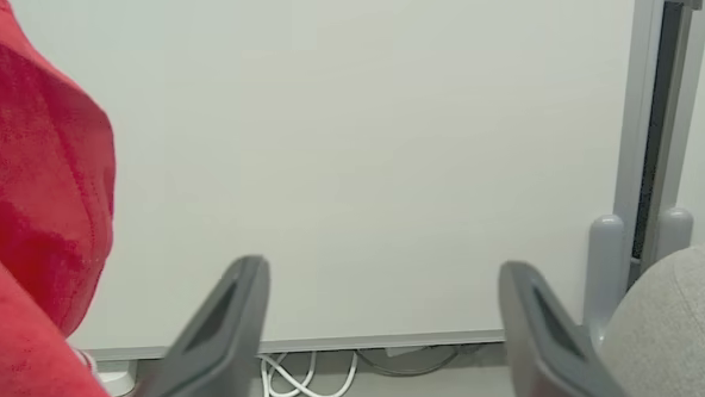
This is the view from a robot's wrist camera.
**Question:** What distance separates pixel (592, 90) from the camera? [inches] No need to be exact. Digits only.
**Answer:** 24

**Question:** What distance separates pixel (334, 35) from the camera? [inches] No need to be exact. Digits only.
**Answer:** 24

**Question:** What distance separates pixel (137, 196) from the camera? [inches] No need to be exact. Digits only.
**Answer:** 28

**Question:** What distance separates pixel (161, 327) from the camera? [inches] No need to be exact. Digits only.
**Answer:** 31

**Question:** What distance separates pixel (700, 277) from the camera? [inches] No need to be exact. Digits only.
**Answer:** 15

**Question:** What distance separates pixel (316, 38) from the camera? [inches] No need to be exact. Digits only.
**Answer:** 24

